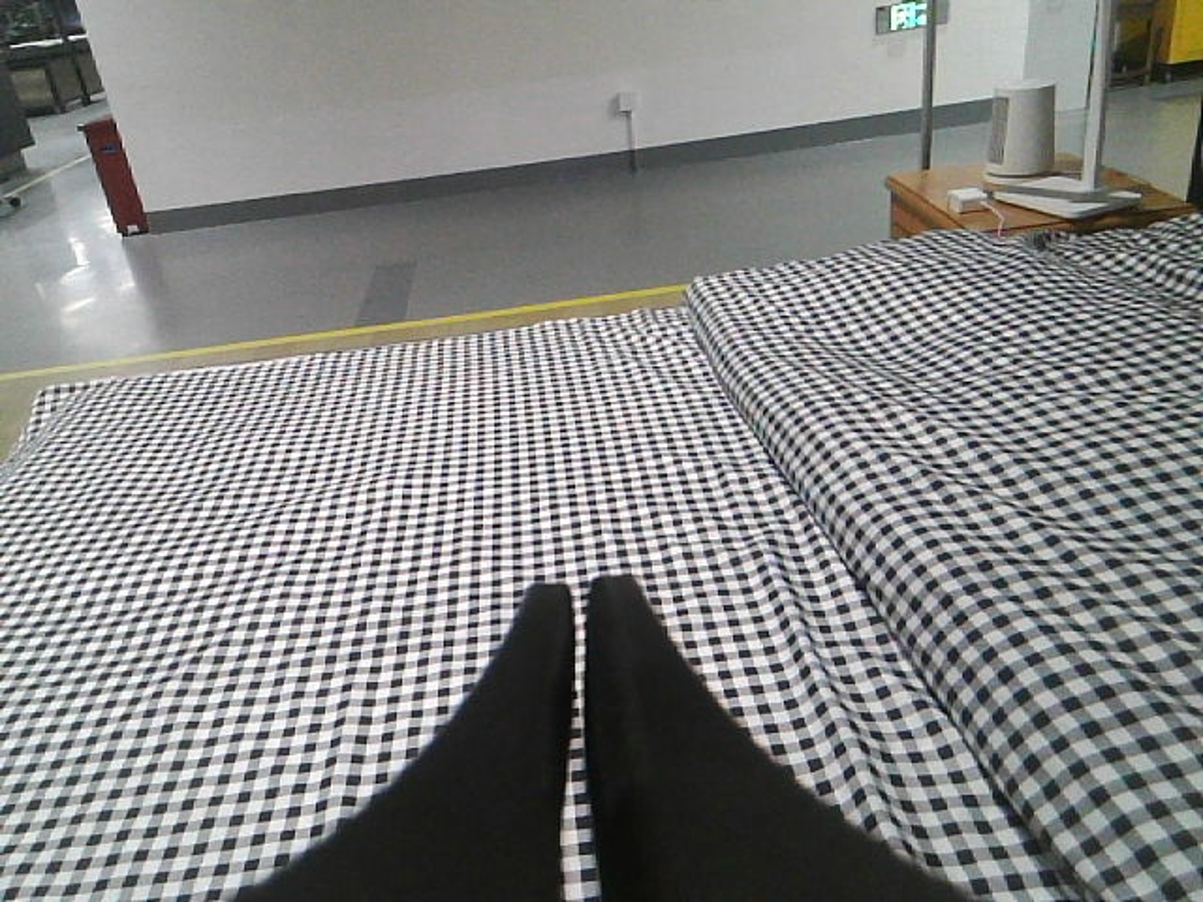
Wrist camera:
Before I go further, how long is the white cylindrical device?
about 180 mm

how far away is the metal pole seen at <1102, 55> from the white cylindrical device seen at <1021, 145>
about 247 mm

